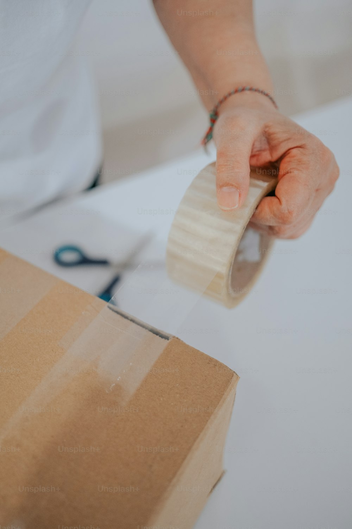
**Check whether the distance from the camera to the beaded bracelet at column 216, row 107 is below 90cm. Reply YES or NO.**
YES

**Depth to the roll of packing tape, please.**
Around 42cm

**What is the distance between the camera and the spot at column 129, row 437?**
Around 35cm

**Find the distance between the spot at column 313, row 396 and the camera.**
Around 50cm

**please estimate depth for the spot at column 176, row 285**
Around 44cm

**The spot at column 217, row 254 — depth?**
Around 42cm

